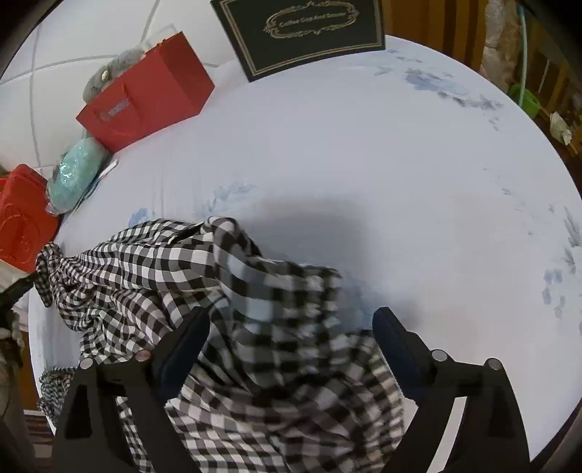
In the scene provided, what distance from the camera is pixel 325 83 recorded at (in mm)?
255

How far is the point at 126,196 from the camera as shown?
275 mm

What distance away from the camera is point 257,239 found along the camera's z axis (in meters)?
0.188

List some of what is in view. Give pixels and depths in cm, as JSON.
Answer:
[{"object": "checked garment", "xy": [152, 276], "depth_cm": 14.9}]

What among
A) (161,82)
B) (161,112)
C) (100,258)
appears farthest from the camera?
(161,112)

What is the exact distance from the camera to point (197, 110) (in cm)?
29.7

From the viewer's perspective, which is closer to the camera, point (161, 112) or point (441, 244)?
point (441, 244)

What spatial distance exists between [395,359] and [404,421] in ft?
0.296

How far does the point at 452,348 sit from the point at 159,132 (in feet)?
1.611

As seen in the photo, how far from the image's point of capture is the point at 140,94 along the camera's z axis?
236mm

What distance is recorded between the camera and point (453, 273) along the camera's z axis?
0.455 feet

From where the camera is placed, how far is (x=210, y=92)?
0.322m

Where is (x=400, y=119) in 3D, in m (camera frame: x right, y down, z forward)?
(0.123, -0.142, 0.202)

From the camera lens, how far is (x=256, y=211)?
0.198 m

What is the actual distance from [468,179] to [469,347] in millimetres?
151

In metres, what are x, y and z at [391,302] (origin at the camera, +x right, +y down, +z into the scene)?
(0.071, 0.040, 0.145)

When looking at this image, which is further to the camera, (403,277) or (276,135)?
(276,135)

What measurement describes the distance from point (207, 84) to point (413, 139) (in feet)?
1.160
